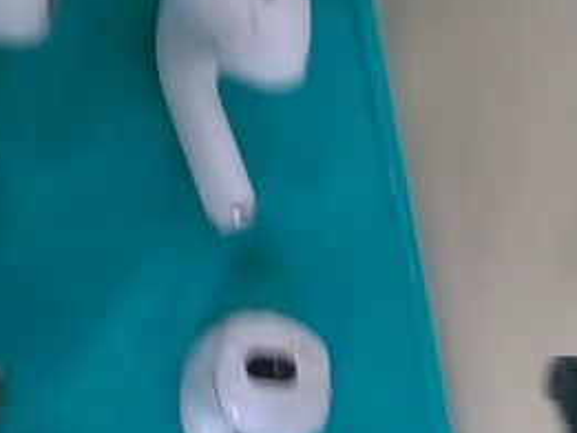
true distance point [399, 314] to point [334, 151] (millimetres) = 26
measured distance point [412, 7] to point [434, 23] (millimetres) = 4
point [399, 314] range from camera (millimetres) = 130
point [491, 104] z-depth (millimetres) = 128
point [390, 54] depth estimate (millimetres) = 127
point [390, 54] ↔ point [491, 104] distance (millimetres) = 16
